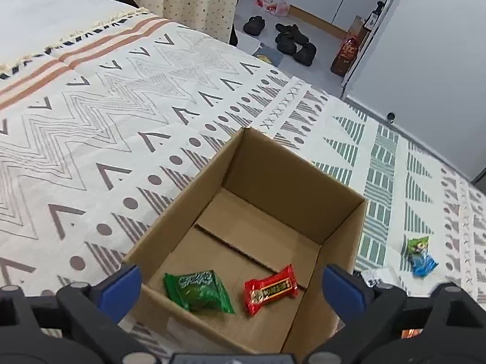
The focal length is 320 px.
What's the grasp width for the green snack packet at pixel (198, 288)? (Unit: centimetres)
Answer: About 3.5cm.
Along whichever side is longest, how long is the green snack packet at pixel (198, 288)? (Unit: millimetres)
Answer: About 54mm.
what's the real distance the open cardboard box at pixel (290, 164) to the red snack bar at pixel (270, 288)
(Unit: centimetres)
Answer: About 12.7cm.
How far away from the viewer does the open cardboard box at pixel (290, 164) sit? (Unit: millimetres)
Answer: About 322mm.
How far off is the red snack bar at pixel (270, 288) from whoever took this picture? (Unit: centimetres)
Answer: About 29.3cm.
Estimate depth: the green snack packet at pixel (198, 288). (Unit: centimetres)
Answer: About 25.5cm.
